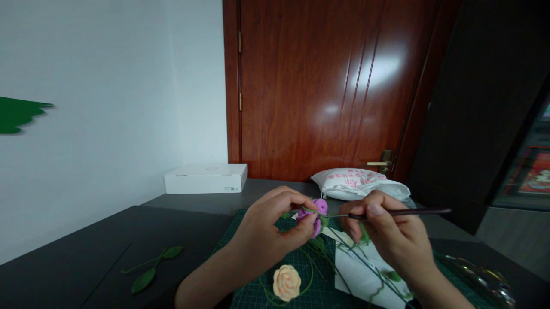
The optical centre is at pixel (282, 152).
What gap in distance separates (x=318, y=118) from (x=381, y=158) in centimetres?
47.8

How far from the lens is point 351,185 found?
563mm

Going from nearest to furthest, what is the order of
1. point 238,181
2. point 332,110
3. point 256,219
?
1. point 256,219
2. point 238,181
3. point 332,110

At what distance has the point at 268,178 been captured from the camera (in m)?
0.926

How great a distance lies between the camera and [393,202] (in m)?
0.160

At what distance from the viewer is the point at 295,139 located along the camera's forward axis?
836 mm

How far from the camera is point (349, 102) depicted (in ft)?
2.452

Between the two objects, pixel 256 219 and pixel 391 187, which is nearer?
pixel 256 219

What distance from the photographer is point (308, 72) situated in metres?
0.727

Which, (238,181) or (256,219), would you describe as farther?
(238,181)

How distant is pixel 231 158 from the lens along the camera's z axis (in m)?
0.914

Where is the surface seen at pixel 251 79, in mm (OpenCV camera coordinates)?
(-174, -550, 772)

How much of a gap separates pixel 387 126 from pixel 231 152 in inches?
37.21

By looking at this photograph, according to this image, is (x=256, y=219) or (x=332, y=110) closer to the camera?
(x=256, y=219)

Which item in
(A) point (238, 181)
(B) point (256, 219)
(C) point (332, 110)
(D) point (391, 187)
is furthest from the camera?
(C) point (332, 110)

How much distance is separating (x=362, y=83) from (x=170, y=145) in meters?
1.271

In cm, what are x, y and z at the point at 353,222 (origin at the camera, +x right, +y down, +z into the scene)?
(8.5, 11.2, 16.1)

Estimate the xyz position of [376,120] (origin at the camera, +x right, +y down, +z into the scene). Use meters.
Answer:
(0.522, -0.234, 0.754)

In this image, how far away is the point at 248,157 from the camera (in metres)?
0.911

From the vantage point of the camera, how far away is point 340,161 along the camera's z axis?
0.831 m

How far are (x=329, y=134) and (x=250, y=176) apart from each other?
0.639 meters

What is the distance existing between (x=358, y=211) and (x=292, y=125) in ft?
2.361

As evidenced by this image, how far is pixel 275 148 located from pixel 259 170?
0.237 meters
